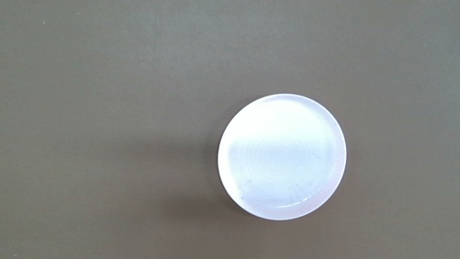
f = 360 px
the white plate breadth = 18.5 cm
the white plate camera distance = 51.9 cm
